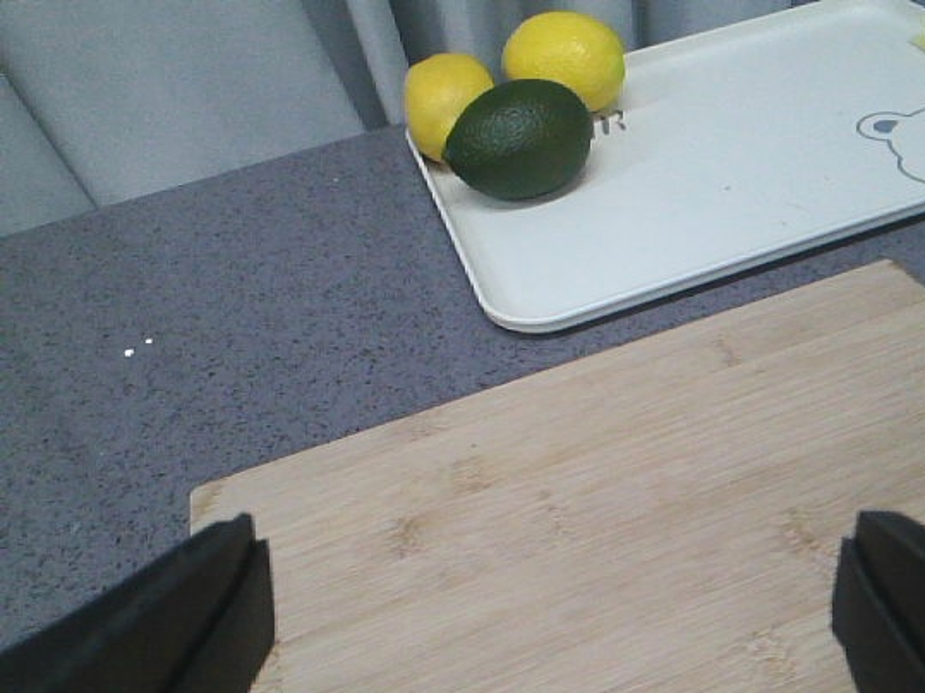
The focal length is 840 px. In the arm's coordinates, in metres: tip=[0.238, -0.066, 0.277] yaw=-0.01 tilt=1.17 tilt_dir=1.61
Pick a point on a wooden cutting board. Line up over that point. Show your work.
Wooden cutting board: at (652, 549)
Going straight down, the gripper lands: below the picture
Offset right in the picture ≈ 0.026 m
Offset up in the picture ≈ 0.112 m
Picture right, in the arm's axes = (cos(yaw), sin(yaw)) = (cos(-0.01), sin(-0.01)) = (1.000, -0.010)
Picture up, in the arm's axes = (-sin(yaw), cos(yaw)) = (0.010, 1.000)
Move = offset right × picture right + offset up × picture up = 0.026 × (1.000, -0.010) + 0.112 × (0.010, 1.000) = (0.027, 0.112) m
New position = tip + move = (0.238, -0.066) + (0.027, 0.112) = (0.265, 0.046) m
Distance to move = √(0.027² + 0.112²) = 0.115 m
Lined up to begin with (within 0.02 m)? 0.115 ≥ 0.02, so no
